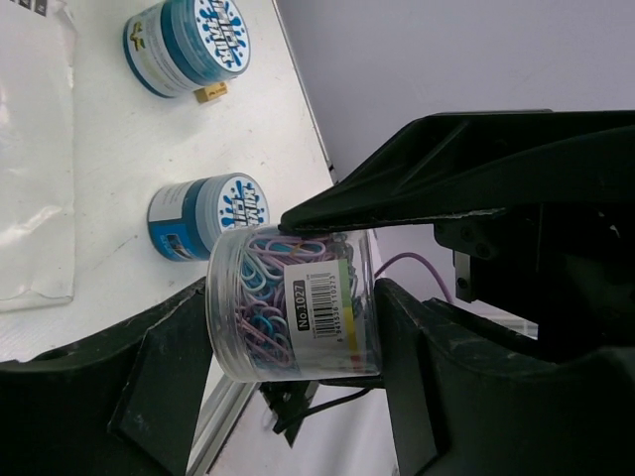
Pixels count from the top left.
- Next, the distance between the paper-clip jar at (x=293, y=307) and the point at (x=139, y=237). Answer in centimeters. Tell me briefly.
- I get 20.8 centimetres.
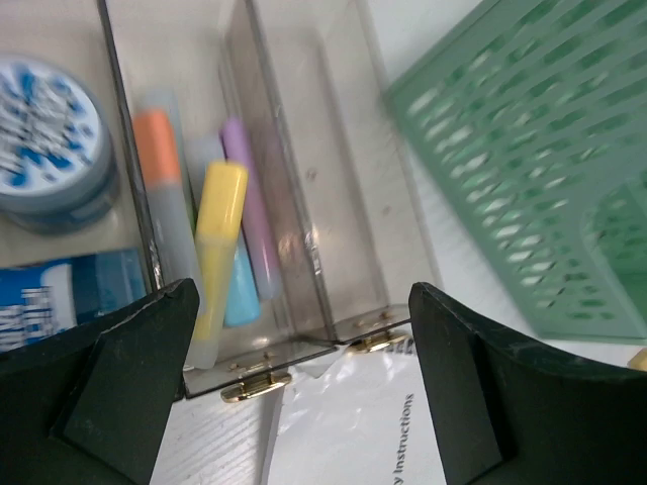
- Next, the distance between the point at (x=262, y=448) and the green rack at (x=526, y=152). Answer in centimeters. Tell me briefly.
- I get 25.0 centimetres.
